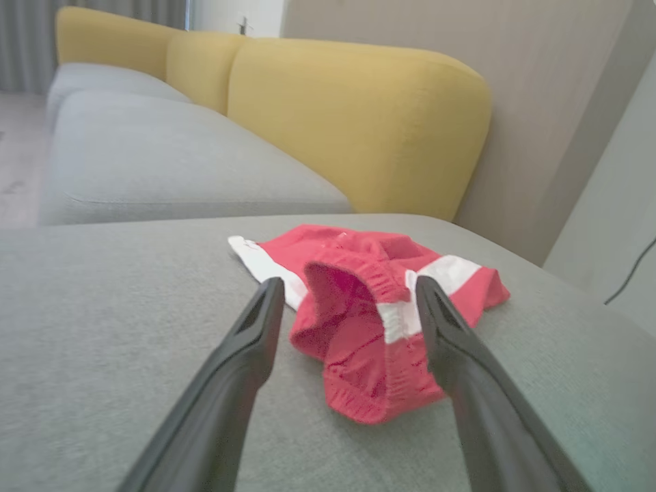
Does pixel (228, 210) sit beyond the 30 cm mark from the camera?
yes
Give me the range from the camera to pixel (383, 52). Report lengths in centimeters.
approx. 80.7 cm
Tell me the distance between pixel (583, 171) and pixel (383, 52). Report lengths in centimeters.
approx. 60.9 cm
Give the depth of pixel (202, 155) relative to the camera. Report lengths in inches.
approx. 27.9 in
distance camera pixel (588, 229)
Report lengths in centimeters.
approx. 90.7 cm
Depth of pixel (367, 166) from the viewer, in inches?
approx. 31.5 in
